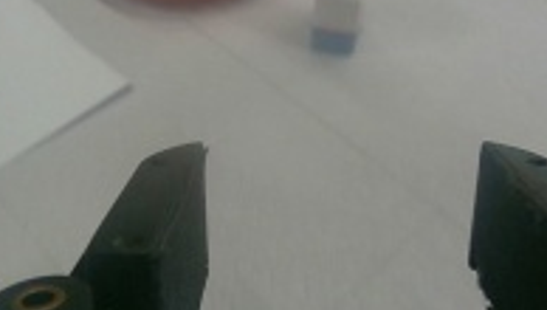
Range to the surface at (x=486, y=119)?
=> The camera's distance to the surface at (x=486, y=119) comes out to 20.4 cm.
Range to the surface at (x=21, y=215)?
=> The camera's distance to the surface at (x=21, y=215) comes out to 17.8 cm.
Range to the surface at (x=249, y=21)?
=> The camera's distance to the surface at (x=249, y=21) comes out to 23.5 cm.
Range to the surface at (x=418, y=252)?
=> The camera's distance to the surface at (x=418, y=252) comes out to 17.2 cm.
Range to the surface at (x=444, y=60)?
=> The camera's distance to the surface at (x=444, y=60) comes out to 22.2 cm.
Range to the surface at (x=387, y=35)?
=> The camera's distance to the surface at (x=387, y=35) comes out to 23.1 cm.
